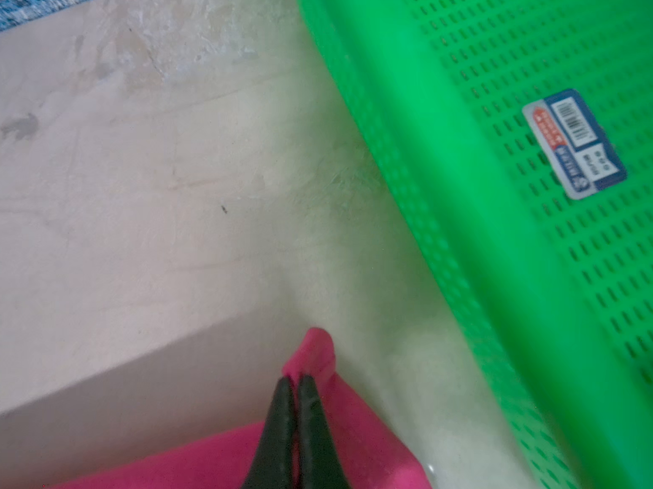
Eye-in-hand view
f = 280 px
Prompt: Depth of the spot at 35,252 from the viewer? A rough figure will do. Don't use digits.
Response: fourteen centimetres

Prompt: Which one is closer up, the spot at 55,233 or the spot at 571,99?
Response: the spot at 55,233

Prompt: Estimate the camera's range to the spot at 172,440. A rough figure will do. Don't use digits.
Response: thirteen centimetres

Prompt: I'd like the distance from the camera to the spot at 190,170. A rough figure will do. Don't use digits.
Response: fifteen centimetres

Prompt: Give me the range from the camera to the spot at 268,349. A rough figure will do. Don't use digits.
Response: fourteen centimetres

Prompt: Looking at this photo, what's the depth of the spot at 574,31? A rough figure will do. Don't use digits.
Response: eighteen centimetres

